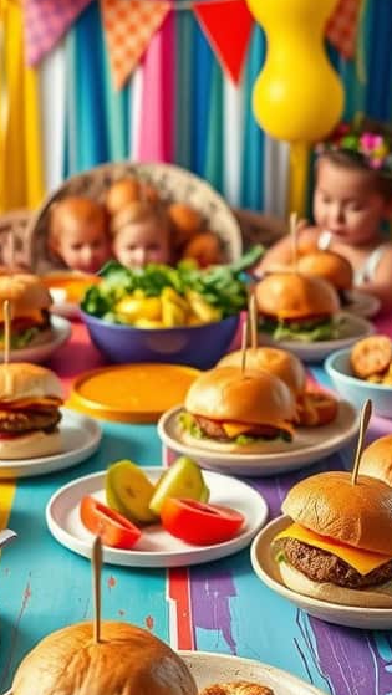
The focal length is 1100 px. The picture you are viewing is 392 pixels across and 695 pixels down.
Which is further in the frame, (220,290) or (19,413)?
(220,290)

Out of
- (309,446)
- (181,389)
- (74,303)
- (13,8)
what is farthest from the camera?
(13,8)

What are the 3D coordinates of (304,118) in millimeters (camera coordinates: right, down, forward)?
(341, -723, 3569)

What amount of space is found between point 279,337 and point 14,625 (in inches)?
50.9

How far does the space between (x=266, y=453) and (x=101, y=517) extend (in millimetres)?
376

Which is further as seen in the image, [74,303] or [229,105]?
[229,105]

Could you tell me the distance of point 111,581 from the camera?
1.57m

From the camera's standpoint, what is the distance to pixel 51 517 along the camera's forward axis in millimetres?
1706

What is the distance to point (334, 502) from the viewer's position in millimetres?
1422

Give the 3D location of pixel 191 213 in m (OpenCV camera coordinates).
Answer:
(-0.02, -0.43, 3.59)

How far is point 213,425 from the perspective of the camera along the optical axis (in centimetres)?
196

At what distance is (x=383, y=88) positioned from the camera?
4.13 m

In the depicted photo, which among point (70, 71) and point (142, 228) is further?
point (70, 71)

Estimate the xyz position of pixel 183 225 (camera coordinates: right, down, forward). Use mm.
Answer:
(-41, -389, 3563)

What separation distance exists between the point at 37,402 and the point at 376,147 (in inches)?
83.2

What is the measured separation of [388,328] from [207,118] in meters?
1.48

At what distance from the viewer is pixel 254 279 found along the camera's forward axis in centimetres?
328

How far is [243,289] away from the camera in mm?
2604

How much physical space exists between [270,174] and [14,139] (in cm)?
96

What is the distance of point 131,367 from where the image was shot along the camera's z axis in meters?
2.53

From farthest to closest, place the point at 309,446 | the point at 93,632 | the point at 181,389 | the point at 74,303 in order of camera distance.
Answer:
the point at 74,303 → the point at 181,389 → the point at 309,446 → the point at 93,632

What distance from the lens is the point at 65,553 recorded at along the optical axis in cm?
165

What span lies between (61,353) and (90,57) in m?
1.71
